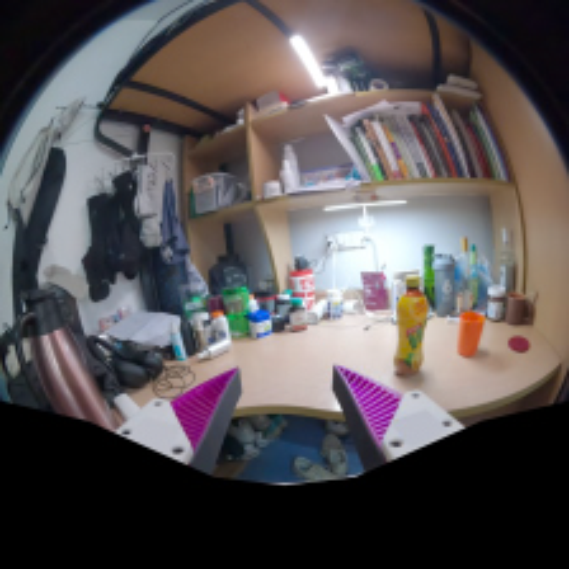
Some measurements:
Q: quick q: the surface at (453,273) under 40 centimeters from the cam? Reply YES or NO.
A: NO.
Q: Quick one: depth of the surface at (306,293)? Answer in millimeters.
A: 929 millimeters.
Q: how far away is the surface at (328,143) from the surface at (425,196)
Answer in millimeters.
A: 537 millimeters.
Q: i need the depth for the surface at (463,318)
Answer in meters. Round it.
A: 0.42 meters.
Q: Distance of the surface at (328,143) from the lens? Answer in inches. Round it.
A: 37 inches.
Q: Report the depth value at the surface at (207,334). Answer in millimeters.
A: 669 millimeters.
